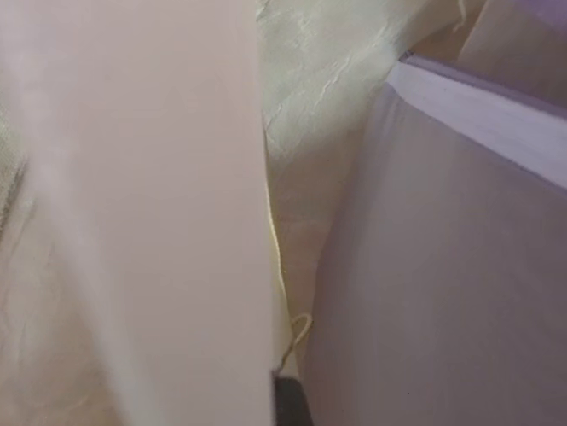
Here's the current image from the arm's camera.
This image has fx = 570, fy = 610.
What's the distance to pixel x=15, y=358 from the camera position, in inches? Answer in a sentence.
From the viewpoint of this photo, pixel x=15, y=358 is 8.1 in away.
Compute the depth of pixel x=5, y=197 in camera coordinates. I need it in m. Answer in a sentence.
Relative to the camera, pixel x=5, y=197 sits at a depth of 0.220 m.
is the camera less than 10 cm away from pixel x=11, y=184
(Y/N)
N
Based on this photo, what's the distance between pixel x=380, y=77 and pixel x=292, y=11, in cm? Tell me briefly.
Going straight from pixel x=380, y=77 to pixel x=292, y=11 covers 5.8 cm.
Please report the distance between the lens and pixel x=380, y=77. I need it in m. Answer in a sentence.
The estimated depth of pixel x=380, y=77 from the camera is 0.246 m.
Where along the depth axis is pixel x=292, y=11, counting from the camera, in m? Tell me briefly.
Measured from the camera, pixel x=292, y=11 is 0.206 m away.
